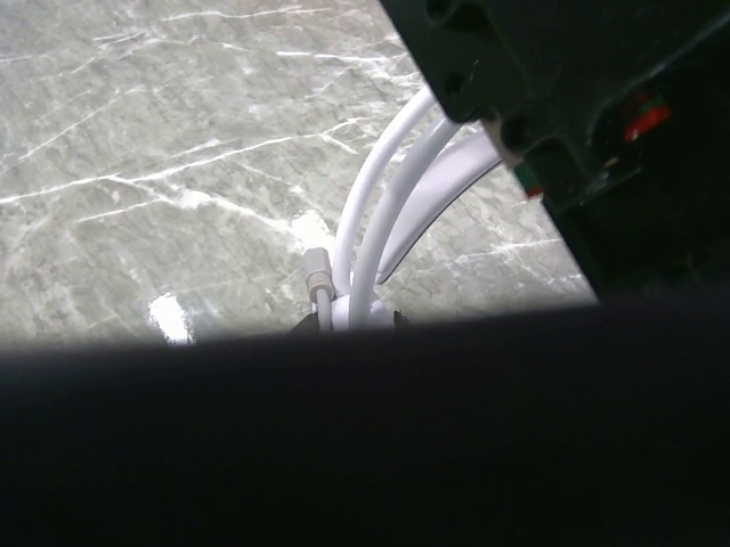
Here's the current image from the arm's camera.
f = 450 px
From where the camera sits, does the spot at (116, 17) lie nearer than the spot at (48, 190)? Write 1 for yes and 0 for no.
0
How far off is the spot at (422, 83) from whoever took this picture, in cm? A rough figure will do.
roughly 32 cm
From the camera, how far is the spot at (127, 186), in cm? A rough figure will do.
roughly 30 cm
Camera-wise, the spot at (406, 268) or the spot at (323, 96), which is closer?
the spot at (406, 268)
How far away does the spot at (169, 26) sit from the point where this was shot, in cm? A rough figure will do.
roughly 35 cm
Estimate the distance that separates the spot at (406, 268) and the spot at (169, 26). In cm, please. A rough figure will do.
roughly 28 cm
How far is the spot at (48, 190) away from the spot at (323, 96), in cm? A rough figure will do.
roughly 20 cm
